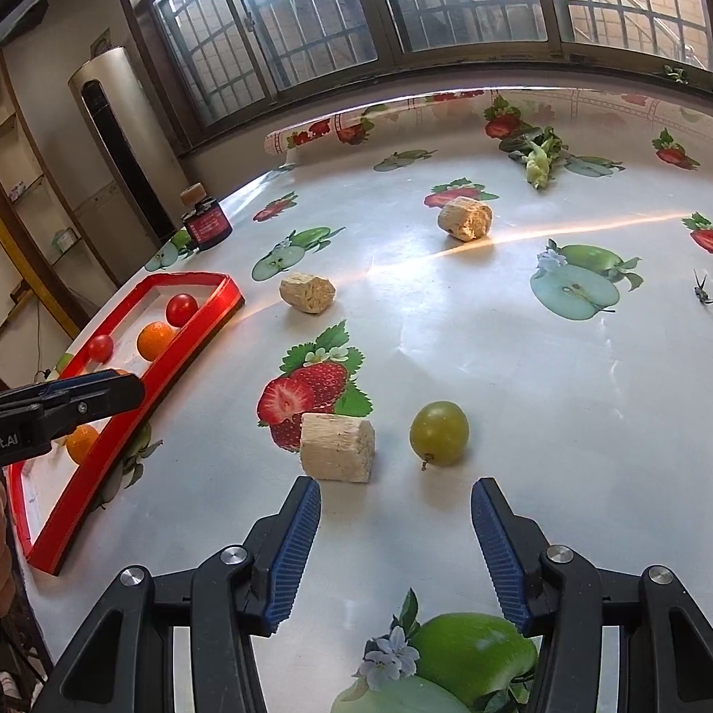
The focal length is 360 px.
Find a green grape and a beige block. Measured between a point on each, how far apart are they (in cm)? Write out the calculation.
Green grape: at (438, 431), depth ≈ 14.9 cm
Beige block: at (337, 446), depth ≈ 15.1 cm
Gap across the image ≈ 4.3 cm
Depth gap = 15.1 - 14.9 = 0.2 cm
Straight-line distance = √(gap across the image² + depth gap²) = √(4.3² + 0.2²) = 4.3 cm
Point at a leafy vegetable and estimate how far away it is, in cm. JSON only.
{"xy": [537, 152], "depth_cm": 31.0}
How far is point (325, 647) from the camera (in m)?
0.121
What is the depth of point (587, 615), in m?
0.055
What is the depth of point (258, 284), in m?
0.312
